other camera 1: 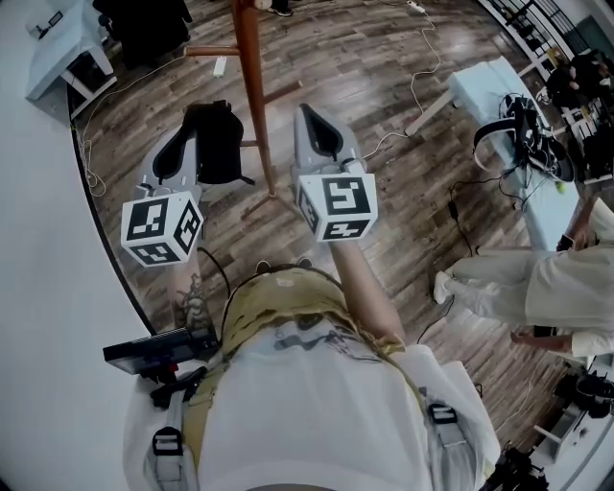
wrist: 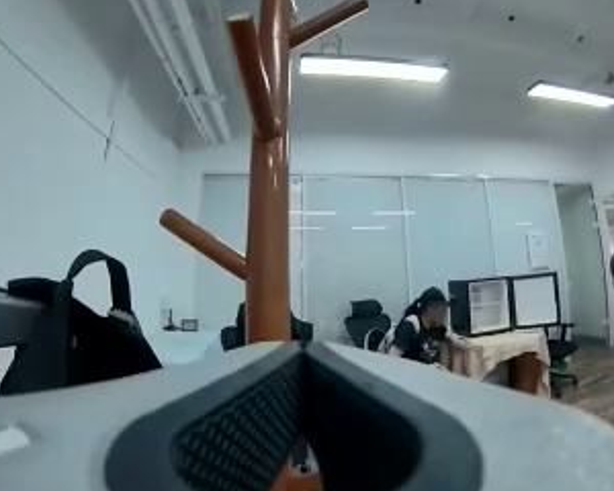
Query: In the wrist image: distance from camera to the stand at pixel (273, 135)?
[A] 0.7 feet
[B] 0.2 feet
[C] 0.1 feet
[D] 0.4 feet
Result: A
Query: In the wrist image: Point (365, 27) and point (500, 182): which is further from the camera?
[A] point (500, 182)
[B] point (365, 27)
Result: A
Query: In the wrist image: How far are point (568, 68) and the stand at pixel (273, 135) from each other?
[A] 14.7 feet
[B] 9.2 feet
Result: A
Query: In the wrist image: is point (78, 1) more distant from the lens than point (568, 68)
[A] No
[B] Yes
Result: A
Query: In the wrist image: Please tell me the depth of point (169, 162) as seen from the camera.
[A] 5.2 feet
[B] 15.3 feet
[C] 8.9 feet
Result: C
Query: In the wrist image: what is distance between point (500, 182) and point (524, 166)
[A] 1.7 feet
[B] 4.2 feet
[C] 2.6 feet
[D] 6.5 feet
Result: A
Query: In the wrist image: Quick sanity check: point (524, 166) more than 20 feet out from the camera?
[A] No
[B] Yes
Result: A
